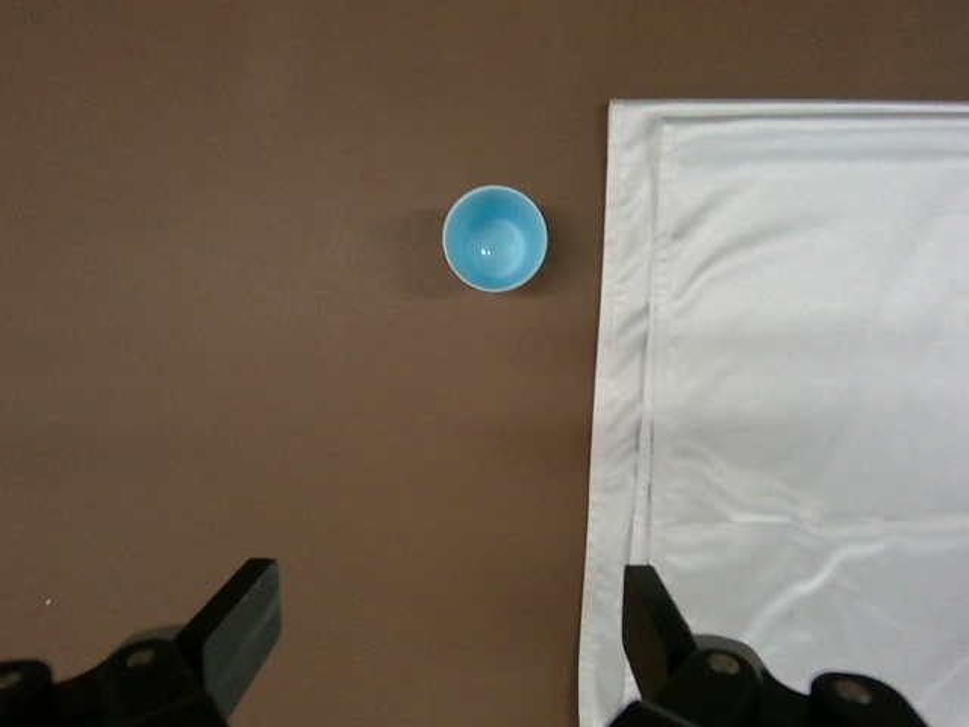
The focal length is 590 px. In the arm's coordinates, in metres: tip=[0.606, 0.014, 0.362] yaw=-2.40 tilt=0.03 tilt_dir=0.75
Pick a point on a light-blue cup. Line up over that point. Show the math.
Light-blue cup: pixel (492, 240)
Spot straight below the gripper: (489, 403)
Error right in the picture ~ 0.006 m
Error up in the picture ~ 0.143 m
Picture right, in the arm's axes = (cos(yaw), sin(yaw)) = (cos(-2.40), sin(-2.40)) = (-0.737, -0.675)
Picture up, in the arm's axes = (-sin(yaw), cos(yaw)) = (0.675, -0.737)
Move = error right * picture right + error up * picture up = 0.006 * (-0.737, -0.675) + 0.143 * (0.675, -0.737) = (0.092, -0.109) m
New position = tip + move = (0.606, 0.014) + (0.092, -0.109) = (0.698, -0.095) m
Distance to move = sqrt(0.092**2 + (-0.109)**2) = 0.143 m
Already lined up (within 0.02 m)? 0.143 >= 0.02, so no
